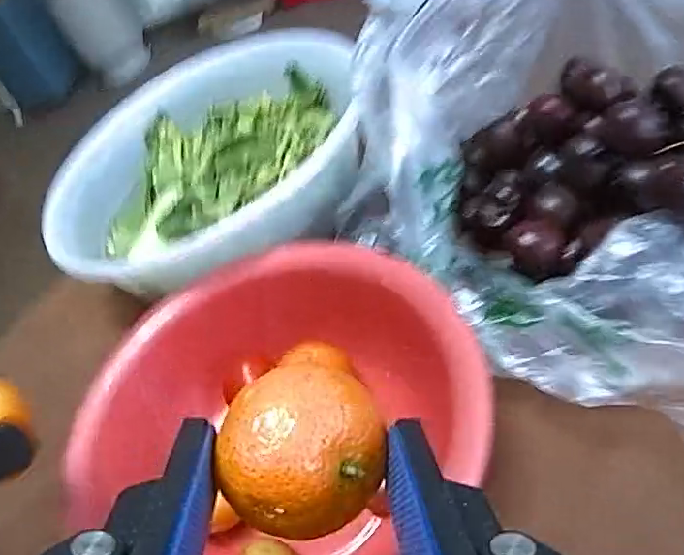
range to point (391, 385): 11.2 inches
range to point (512, 281): 9.7 inches
range to point (428, 543): 3.1 inches
range to point (170, 123): 17.7 inches
